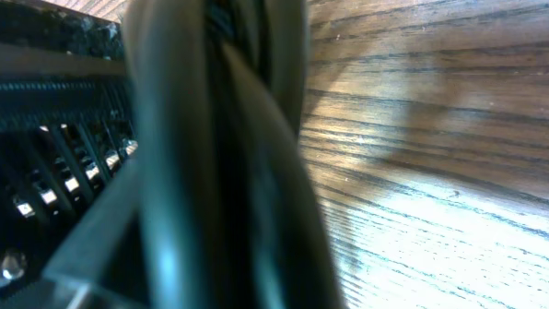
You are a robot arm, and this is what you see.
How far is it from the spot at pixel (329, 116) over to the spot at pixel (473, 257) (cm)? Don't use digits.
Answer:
seven centimetres
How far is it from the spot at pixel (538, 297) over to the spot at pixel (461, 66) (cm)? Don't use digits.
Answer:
seven centimetres
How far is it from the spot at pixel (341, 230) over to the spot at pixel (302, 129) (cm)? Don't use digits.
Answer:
five centimetres
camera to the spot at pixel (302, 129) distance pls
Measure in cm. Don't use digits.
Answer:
thirteen centimetres
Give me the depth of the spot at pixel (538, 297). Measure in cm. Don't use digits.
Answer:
nine centimetres
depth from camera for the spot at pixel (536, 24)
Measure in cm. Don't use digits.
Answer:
eight centimetres
